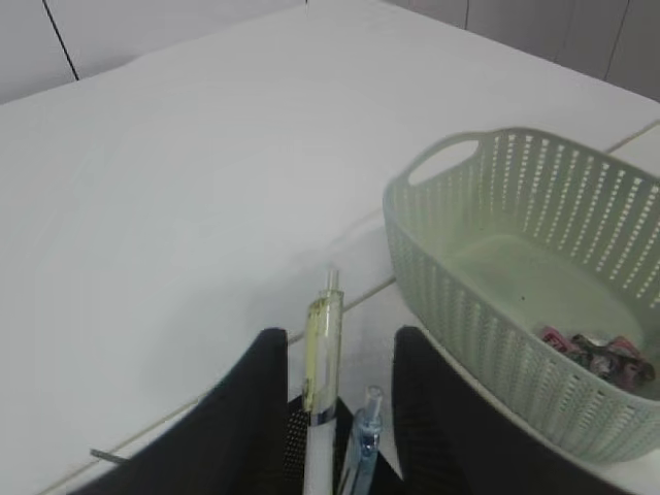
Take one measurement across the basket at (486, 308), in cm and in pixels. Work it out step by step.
True size ≈ 20.8 cm
Opposite edges: (521, 128), (521, 420)
Apparent size = 420 - 128 = 292 px
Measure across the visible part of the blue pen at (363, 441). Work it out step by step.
True size ≈ 1.2 cm
Opposite edges: (348, 439), (379, 445)
Apparent size = sqrt((379 - 348)^2 + (445 - 439)^2) = 32 px
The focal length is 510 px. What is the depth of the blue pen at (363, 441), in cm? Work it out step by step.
Depth = focal length * true size / apparent size = 510 * 1.2 / 32 = 19.1 cm
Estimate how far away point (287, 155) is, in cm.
54.8
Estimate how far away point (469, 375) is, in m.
0.336
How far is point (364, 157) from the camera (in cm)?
53.5
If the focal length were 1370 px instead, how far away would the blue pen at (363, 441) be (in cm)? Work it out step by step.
Depth = focal length * true size / apparent size = 1370 * 1.2 / 32 = 51.4 cm
